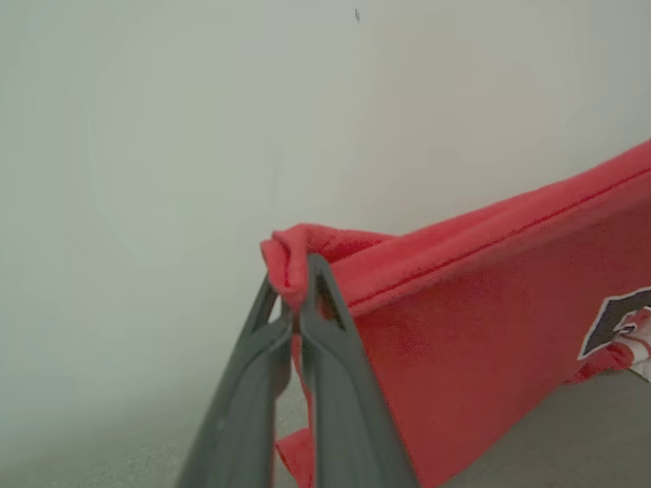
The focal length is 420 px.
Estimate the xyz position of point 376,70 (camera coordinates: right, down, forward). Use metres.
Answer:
(0.037, -0.129, 0.312)

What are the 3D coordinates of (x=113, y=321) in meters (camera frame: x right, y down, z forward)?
(-0.177, 0.065, 0.337)

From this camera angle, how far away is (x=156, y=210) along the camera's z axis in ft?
1.023

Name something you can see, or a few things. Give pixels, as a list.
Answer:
- garment [497,309]

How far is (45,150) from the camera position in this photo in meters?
0.278

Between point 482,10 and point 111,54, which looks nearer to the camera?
point 111,54

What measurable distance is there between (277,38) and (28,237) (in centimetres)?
23.7

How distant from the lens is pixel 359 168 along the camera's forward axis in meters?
0.338

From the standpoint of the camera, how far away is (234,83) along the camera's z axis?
11.46 inches

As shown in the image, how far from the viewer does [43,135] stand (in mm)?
274

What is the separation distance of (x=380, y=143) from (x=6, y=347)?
0.350 meters

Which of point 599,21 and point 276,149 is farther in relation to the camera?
point 599,21

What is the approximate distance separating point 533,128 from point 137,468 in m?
0.394

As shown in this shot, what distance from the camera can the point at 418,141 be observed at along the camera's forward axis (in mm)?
342

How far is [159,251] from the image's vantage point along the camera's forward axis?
0.324 metres

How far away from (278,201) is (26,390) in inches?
10.84

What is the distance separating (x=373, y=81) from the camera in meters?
0.315

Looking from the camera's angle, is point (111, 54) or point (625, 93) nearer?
point (111, 54)
